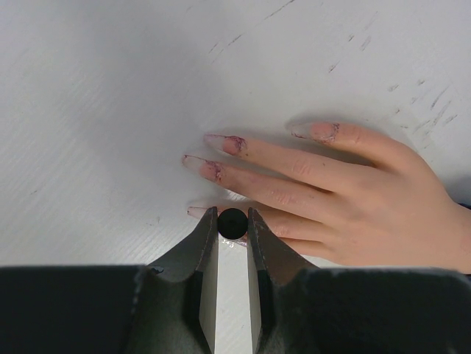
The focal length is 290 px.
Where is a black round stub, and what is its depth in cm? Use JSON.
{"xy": [232, 221], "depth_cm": 14.2}
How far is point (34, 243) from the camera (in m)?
0.165
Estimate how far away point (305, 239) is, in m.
0.182
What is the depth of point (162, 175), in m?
0.171
